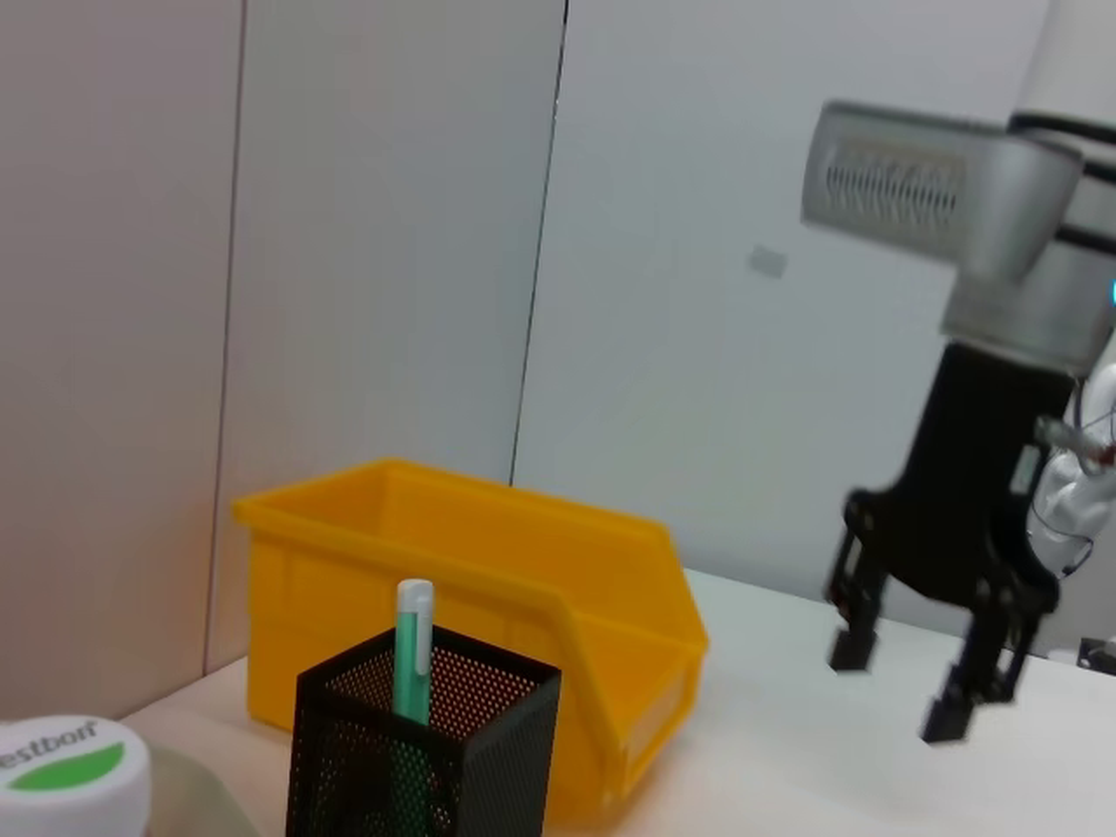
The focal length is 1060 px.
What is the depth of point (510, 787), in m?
0.39
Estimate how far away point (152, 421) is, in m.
0.53
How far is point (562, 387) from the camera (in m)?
0.95
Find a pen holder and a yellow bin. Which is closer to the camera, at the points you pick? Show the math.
Pen holder: pixel (428, 741), depth ≈ 35.5 cm
Yellow bin: pixel (473, 595), depth ≈ 48.3 cm
Depths: 35.5 < 48.3
Closer: pen holder
